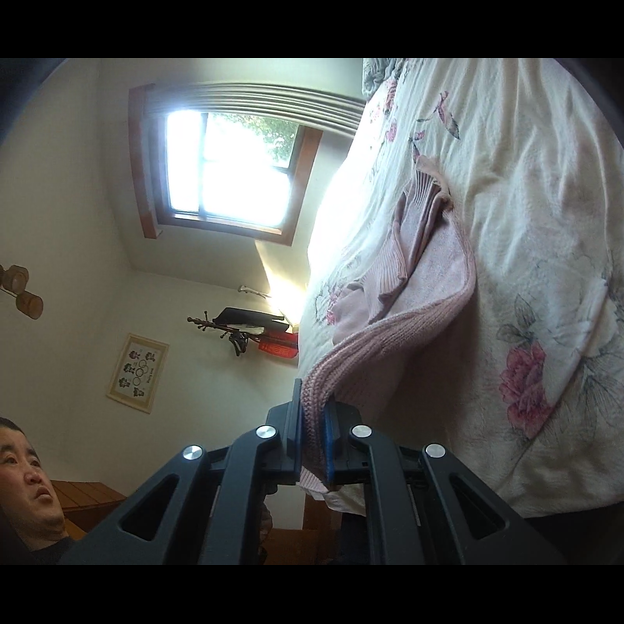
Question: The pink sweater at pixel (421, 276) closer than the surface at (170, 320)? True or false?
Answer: True

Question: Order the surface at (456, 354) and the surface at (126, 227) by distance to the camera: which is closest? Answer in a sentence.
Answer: It's the surface at (456, 354).

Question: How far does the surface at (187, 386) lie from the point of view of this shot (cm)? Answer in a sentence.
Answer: I'd say 240 cm.

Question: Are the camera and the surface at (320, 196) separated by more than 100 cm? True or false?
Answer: True

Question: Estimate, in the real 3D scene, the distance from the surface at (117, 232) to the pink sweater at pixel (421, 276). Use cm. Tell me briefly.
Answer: Best guess: 366 cm.

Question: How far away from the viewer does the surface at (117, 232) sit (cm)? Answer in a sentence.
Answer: I'd estimate 230 cm.

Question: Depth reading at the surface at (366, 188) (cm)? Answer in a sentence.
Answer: I'd say 66 cm.

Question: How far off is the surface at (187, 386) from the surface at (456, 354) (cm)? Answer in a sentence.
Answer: It's about 277 cm.

